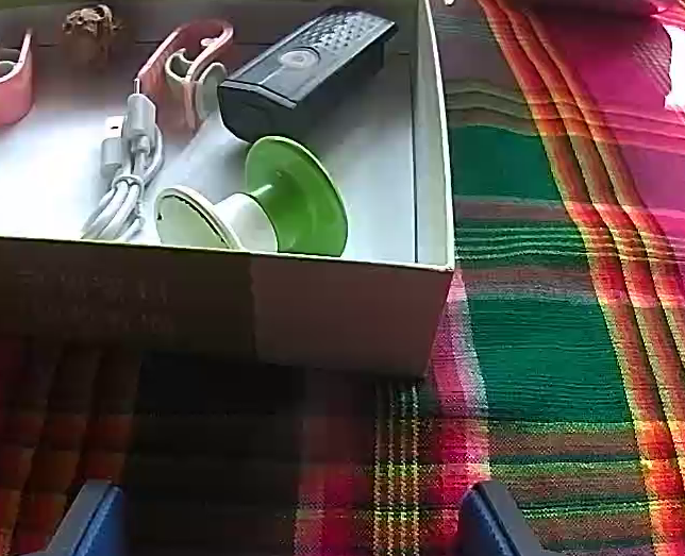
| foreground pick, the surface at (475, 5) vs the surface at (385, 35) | The surface at (385, 35). |
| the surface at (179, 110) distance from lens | 20.3 centimeters. |
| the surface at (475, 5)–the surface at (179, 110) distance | 16.1 centimeters. |
